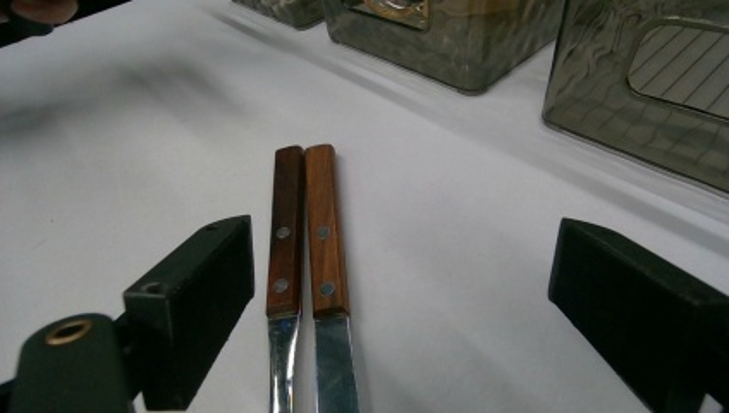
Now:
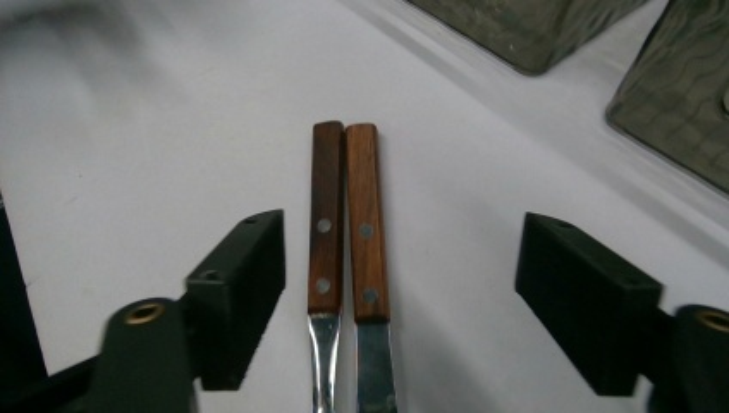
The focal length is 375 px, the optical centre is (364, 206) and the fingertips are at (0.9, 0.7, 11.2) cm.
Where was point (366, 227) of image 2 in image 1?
[323, 229]
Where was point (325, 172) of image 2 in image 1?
[285, 188]
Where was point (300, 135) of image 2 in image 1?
[264, 164]
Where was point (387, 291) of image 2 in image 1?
[346, 287]
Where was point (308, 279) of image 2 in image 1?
[267, 281]
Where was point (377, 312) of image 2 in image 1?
[334, 304]
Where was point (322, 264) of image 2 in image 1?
[280, 266]
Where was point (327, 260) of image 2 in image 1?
[286, 262]
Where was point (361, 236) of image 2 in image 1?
[319, 237]
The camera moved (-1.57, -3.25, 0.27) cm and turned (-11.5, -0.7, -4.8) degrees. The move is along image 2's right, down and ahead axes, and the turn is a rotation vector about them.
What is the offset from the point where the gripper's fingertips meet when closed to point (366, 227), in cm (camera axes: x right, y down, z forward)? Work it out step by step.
Same point in image 1: (323, 229)
Lens distortion: small
With the camera's turn undone = (323, 229) rotated by (11.5, 0.7, 4.8) degrees = (329, 150)
Shift in y = 150 - 227 = -77 px
Pixels from centre = 150 - 206 = -56 px
Depth = (focal length * move down - pixels from centre * move ahead) / shift = (375 * (-3.25) - (-56) * 0.27) / (-77) = (-1218.75 - (-15.12)) / (-77) = -1203.63 / (-77) = 15.6 cm
Right of the camera = (x - centre x) * depth / focal length = (366 - 364) * 15.6 / 375 = 0.1 cm
Down from the camera = (y - centre y) * depth / focal length = (227 - 206) * 15.6 / 375 = 0.9 cm
Offset = (right, down, depth) - fingertips = (0.1, 0.9, 15.6) - (0.9, 0.7, 11.2) = (-0.8, 0.2, 4.4) cm
Would the fingertips close on that exact spot? no
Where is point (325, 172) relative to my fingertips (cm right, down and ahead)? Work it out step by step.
Same point in image 1: (285, 188)
Lens distortion: small
With the camera's turn undone = (285, 188) rotated by (11.5, 0.7, 4.8) degrees = (292, 104)
Shift in y = 104 - 172 = -68 px
Pixels from centre = 104 - 206 = -102 px
Depth = (focal length * move down - pixels from centre * move ahead) / shift = (375 * (-3.25) - (-102) * 0.27) / (-68) = (-1218.75 - (-27.54)) / (-68) = -1191.21 / (-68) = 17.5 cm
Right of the camera = (x - centre x) * depth / focal length = (325 - 364) * 17.5 / 375 = -1.8 cm
Down from the camera = (y - centre y) * depth / focal length = (172 - 206) * 17.5 / 375 = -1.6 cm
Offset = (right, down, depth) - fingertips = (-1.8, -1.6, 17.5) - (0.9, 0.7, 11.2) = (-2.7, -2.3, 6.3) cm
Would the fingertips close on that exact spot? no
